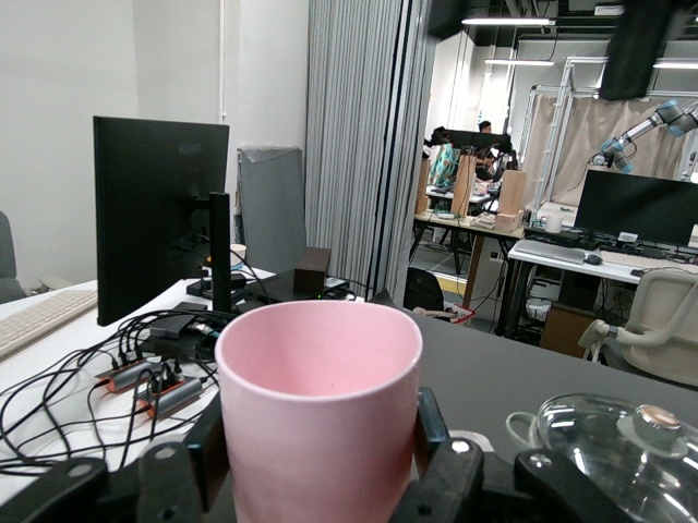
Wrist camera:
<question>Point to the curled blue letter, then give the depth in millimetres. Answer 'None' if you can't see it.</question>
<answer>None</answer>
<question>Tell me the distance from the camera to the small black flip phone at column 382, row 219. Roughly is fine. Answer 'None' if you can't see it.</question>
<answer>None</answer>
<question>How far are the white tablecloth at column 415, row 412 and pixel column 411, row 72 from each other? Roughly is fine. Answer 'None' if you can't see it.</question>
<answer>None</answer>
